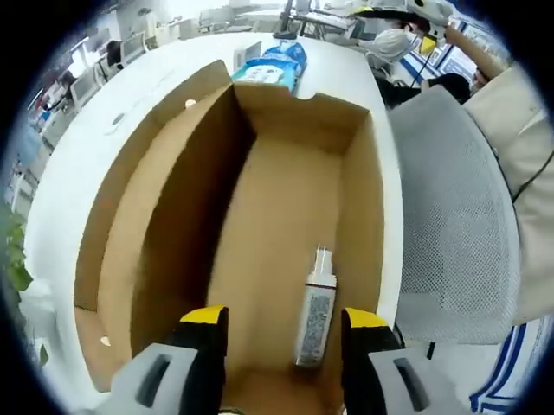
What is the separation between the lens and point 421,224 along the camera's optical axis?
0.733 ft

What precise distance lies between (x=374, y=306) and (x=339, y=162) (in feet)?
0.629

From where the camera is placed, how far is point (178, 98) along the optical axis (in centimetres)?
16.8

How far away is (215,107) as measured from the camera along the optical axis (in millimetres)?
136

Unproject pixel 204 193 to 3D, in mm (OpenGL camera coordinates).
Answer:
(-79, 32, -165)

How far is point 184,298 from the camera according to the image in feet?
0.470

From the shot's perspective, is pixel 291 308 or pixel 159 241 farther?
pixel 291 308

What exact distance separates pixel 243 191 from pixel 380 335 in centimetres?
18.9

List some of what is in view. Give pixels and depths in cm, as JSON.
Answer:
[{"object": "spray bottle", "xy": [315, 306], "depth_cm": 14.6}]

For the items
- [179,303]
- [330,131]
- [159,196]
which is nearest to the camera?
[159,196]

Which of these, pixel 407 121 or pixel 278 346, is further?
pixel 407 121

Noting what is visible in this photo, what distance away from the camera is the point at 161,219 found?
0.107 meters

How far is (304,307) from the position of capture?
0.150 m

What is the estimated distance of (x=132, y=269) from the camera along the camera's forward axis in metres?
0.086

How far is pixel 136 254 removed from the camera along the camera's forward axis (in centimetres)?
8.9

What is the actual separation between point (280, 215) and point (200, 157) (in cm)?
10.4

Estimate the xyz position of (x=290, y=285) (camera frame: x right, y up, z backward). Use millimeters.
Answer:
(5, -61, -178)

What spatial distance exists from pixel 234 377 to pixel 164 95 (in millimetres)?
508
